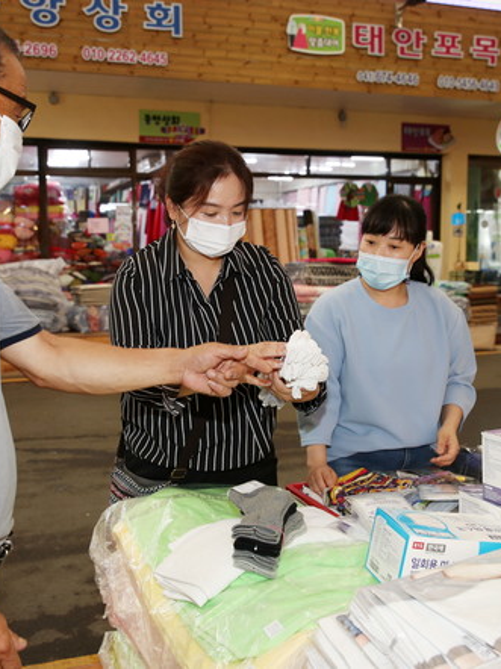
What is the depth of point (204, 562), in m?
1.402
